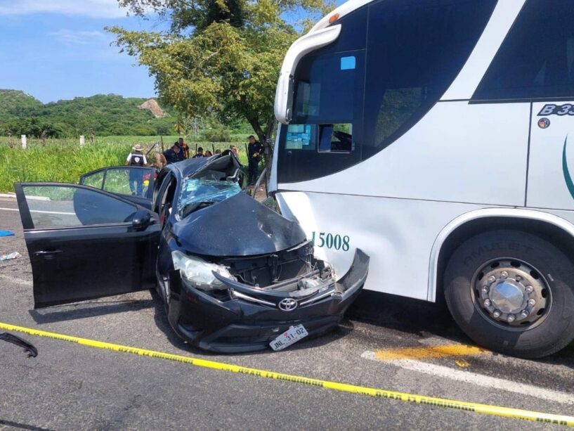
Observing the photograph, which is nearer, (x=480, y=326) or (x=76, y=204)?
(x=480, y=326)

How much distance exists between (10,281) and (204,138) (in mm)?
36615

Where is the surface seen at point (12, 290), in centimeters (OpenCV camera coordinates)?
(-331, 90, 605)

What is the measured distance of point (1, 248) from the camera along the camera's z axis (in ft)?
27.0

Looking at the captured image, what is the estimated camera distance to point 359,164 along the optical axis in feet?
14.9

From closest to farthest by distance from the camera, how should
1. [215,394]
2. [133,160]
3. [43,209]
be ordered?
[215,394], [43,209], [133,160]

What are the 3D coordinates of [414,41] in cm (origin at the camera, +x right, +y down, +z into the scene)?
(108, -148, 424)

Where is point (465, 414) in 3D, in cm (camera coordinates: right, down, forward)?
(116, 129, 324)

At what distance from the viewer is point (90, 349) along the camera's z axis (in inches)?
171

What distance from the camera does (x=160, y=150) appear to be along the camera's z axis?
22.4m

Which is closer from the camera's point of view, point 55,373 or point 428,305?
point 55,373

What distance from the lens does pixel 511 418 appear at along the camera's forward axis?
3.18m

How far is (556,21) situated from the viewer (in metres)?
3.66

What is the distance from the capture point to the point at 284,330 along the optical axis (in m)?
4.01

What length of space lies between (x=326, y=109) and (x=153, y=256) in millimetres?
2293

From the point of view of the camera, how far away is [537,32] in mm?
3726

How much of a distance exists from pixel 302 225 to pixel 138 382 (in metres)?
2.09

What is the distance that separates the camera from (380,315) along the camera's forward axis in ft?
16.9

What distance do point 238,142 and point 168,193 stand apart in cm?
3058

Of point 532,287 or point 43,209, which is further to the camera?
point 43,209

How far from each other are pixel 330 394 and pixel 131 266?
2503mm

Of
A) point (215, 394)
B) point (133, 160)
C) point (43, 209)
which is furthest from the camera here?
point (133, 160)

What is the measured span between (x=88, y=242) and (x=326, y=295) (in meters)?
2.37
